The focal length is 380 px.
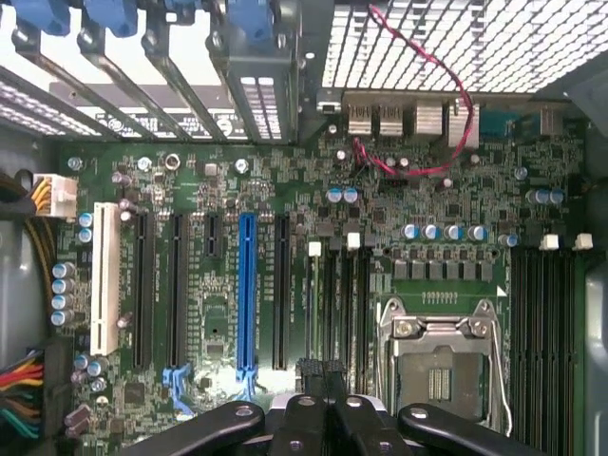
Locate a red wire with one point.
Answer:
[469,108]

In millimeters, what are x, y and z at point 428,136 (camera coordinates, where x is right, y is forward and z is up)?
(70, 207, 53)

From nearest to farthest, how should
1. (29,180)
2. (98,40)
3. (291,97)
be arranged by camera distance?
(98,40)
(291,97)
(29,180)

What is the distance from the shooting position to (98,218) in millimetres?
210

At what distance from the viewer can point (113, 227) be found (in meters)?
0.215

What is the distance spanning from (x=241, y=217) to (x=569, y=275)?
202 millimetres

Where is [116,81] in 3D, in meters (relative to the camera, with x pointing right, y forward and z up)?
(-0.070, 0.139, 0.057)

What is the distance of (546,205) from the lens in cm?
23.0

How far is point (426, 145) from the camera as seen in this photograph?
0.752 ft

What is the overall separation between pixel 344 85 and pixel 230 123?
2.41 inches

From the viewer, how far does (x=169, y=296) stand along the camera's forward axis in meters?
0.217

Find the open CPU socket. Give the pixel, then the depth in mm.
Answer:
(439, 365), 223 mm

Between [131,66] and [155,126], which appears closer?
[131,66]

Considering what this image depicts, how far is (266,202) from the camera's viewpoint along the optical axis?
227 mm

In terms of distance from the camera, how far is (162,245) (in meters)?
0.225

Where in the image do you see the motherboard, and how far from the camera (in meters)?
(446, 190), 0.229 meters

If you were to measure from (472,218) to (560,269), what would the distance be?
62 mm

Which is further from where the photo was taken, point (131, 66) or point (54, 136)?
point (54, 136)

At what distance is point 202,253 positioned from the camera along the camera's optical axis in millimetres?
225

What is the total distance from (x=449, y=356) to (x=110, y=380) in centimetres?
20.4
